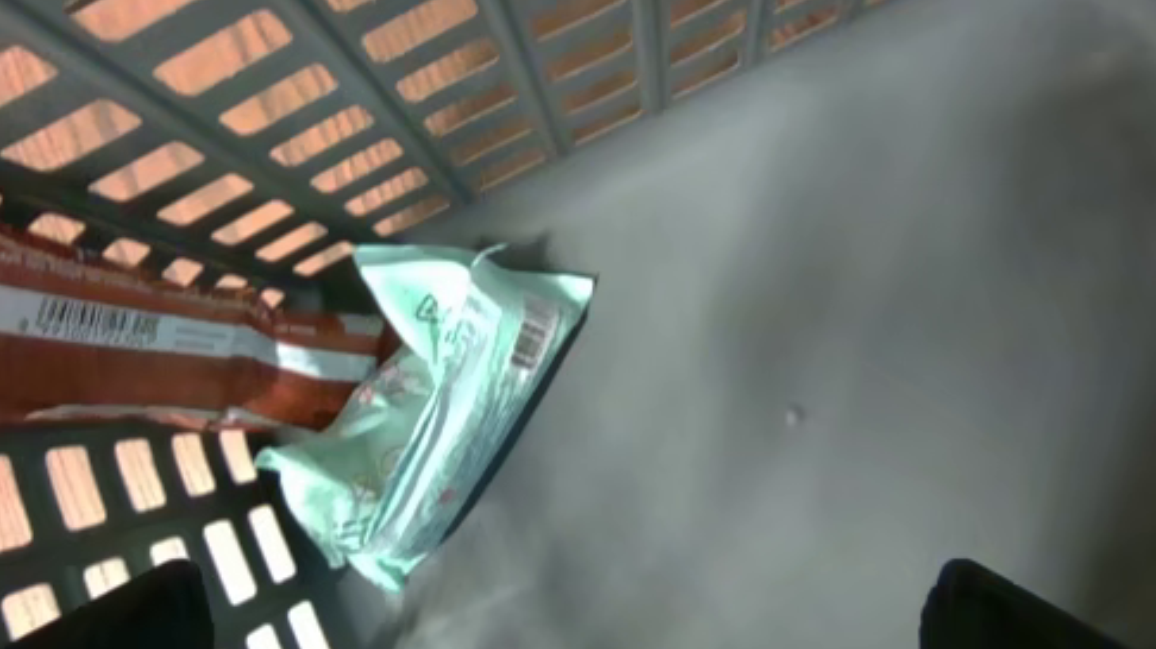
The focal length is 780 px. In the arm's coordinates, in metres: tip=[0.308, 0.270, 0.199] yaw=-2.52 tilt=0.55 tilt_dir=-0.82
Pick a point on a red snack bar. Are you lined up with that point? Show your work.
Red snack bar: at (3, 329)
Where the gripper would land: (600, 470)
Gap right in the image ≈ -0.119 m
Gap up in the image ≈ 0.038 m
Image right, in the arm's axes = (cos(yaw), sin(yaw)) = (cos(-2.52), sin(-2.52)) = (-0.813, -0.582)
Image up, in the arm's axes = (-sin(yaw), cos(yaw)) = (0.582, -0.813)
Move = gap right × image right + gap up × image up = -0.119 × (-0.813, -0.582) + 0.038 × (0.582, -0.813) = (0.119, 0.038) m
Goal = tip + move = (0.308, 0.270) + (0.119, 0.038) = (0.427, 0.308) m
Length of the move = √(0.119² + 0.038²) = 0.125 m
Lined up (within 0.02 m)? 0.125 ≥ 0.02, so no
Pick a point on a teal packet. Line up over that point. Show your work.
Teal packet: at (379, 474)
Where the gripper would land: (600, 470)
Gap right in the image ≈ -0.068 m
Gap up in the image ≈ 0.002 m
Image right, in the arm's axes = (cos(yaw), sin(yaw)) = (cos(-2.52), sin(-2.52)) = (-0.813, -0.582)
Image up, in the arm's axes = (-sin(yaw), cos(yaw)) = (0.582, -0.813)
Move = gap right × image right + gap up × image up = -0.068 × (-0.813, -0.582) + 0.002 × (0.582, -0.813) = (0.056, 0.038) m
Goal = tip + move = (0.308, 0.270) + (0.056, 0.038) = (0.364, 0.308) m
Length of the move = √(0.056² + 0.038²) = 0.068 m
Lined up before the move (within 0.02 m)? 0.068 ≥ 0.02, so no
